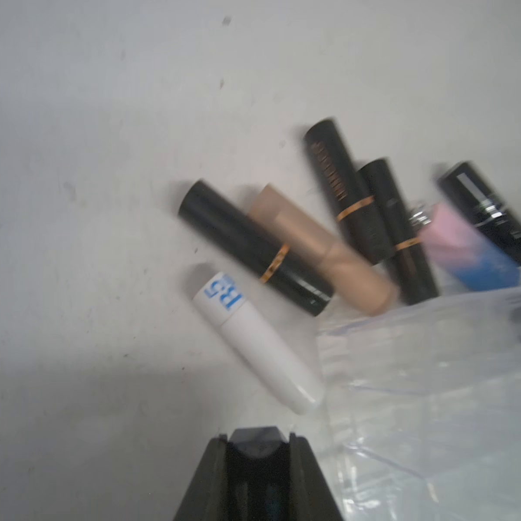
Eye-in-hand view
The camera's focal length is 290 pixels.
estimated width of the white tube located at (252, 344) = 1.9 cm
